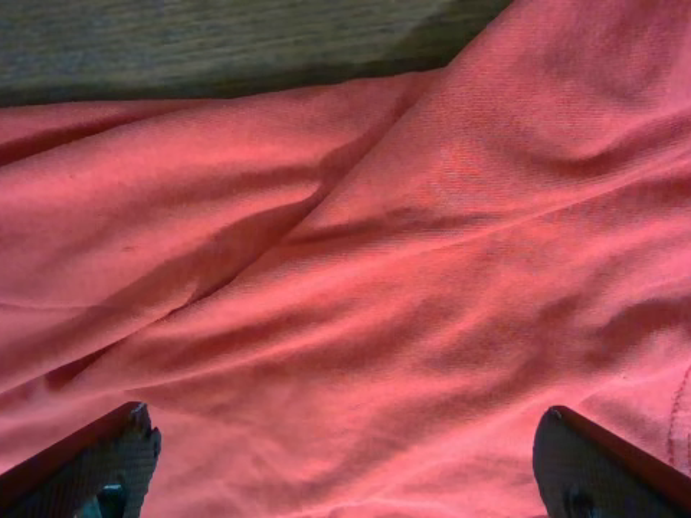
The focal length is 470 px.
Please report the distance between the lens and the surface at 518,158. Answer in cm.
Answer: Approx. 14.2cm
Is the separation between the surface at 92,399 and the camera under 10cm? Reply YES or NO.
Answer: NO
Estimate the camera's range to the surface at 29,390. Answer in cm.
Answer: Approx. 21.2cm
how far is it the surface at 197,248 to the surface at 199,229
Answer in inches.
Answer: Approx. 0.3in
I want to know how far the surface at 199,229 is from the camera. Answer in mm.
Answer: Approx. 168mm
